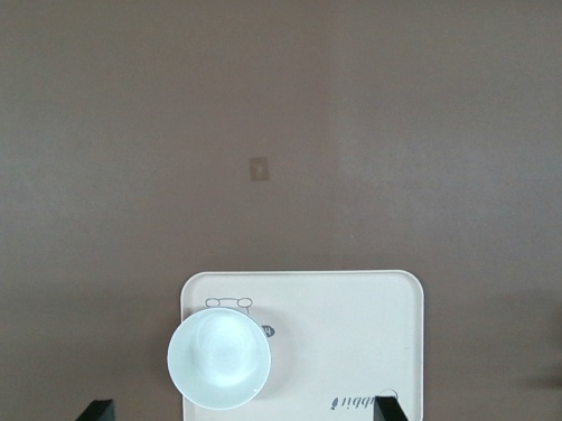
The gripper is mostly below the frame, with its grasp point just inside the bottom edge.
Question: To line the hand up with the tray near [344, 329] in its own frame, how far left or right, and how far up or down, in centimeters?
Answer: right: 9.9 cm, then down: 8.3 cm

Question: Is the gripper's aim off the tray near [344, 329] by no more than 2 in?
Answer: no

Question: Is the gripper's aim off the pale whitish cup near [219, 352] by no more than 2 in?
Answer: no

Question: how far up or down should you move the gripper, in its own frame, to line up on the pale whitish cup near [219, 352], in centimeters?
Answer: down: 10.7 cm

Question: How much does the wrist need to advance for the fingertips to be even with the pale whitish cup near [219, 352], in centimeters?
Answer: 36.7 cm

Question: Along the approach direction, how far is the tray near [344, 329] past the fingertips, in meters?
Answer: 0.384 m

